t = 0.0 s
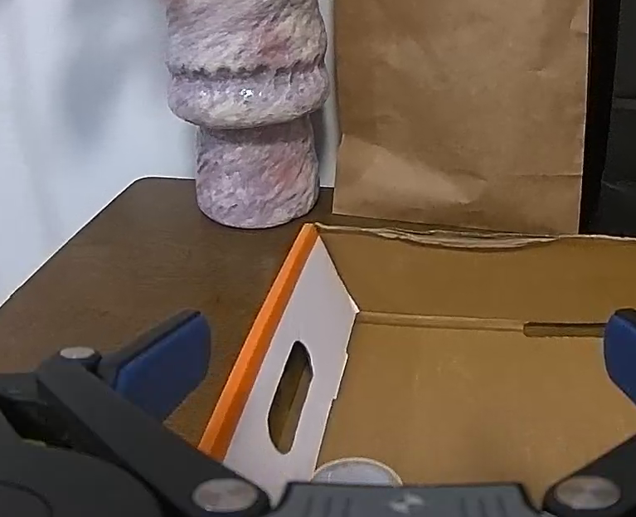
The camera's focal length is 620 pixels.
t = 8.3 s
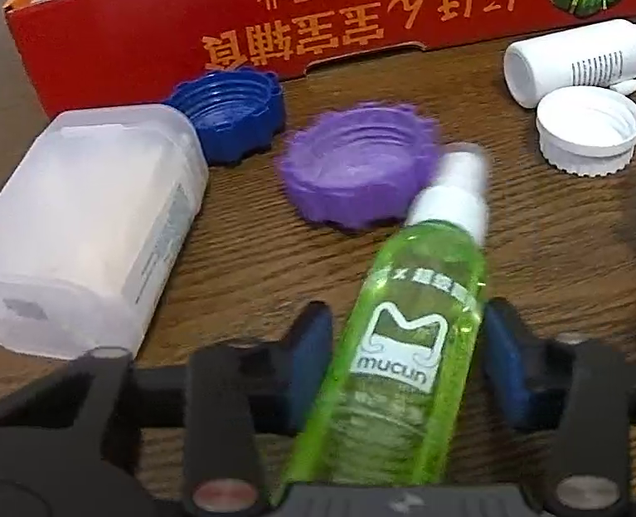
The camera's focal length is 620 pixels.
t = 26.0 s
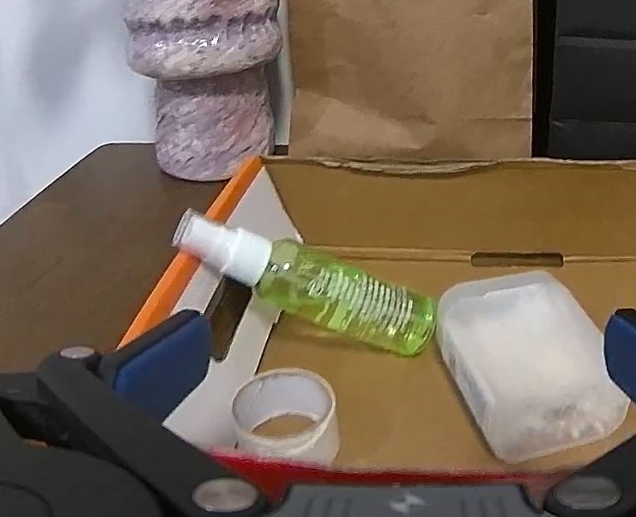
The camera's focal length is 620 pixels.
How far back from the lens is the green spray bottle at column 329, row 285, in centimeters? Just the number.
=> 28.1
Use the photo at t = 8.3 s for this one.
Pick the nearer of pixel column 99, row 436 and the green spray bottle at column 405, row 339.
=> pixel column 99, row 436
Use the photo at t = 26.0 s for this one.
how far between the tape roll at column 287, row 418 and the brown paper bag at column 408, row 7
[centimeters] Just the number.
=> 33.8
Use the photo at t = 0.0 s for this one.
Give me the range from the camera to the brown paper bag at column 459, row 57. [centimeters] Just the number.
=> 44.8
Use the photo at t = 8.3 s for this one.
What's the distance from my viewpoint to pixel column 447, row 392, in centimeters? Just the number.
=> 12.6
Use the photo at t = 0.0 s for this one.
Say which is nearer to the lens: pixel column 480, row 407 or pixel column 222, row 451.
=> pixel column 222, row 451
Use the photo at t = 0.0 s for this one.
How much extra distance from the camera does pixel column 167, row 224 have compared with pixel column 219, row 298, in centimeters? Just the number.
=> 9.9
